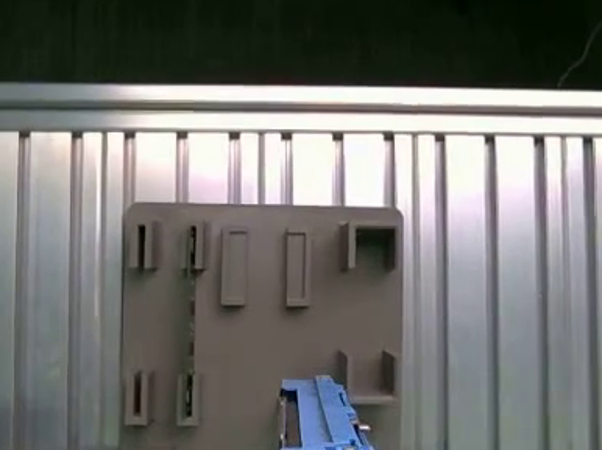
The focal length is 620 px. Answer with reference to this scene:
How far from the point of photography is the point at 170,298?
0.450 metres

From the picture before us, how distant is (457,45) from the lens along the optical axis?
4.422ft

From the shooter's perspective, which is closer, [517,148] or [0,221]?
[0,221]

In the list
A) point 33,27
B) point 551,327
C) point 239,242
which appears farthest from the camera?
point 33,27

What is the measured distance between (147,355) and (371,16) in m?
1.079

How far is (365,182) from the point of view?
1.567 feet

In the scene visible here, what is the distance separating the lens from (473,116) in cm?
48.7

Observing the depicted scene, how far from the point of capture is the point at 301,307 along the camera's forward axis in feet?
1.486

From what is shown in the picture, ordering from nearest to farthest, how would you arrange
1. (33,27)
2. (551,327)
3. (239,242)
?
(239,242)
(551,327)
(33,27)

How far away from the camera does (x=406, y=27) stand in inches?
52.89

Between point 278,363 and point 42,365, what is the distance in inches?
6.89

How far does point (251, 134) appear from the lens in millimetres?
474

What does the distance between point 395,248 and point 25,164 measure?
283 mm

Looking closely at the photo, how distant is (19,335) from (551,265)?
0.409m

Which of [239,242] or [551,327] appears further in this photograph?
[551,327]

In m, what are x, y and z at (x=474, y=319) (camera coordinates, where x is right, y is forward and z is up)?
(0.134, 0.475, -0.074)

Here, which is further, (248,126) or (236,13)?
(236,13)

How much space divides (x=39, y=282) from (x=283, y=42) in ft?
3.221

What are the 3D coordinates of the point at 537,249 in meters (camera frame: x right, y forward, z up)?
(0.185, 0.483, -0.020)

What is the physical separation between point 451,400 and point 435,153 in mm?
192

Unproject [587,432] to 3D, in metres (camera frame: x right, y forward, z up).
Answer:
(0.223, 0.473, -0.162)

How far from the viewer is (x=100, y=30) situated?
51.25 inches

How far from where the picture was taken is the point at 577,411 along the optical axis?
0.474m
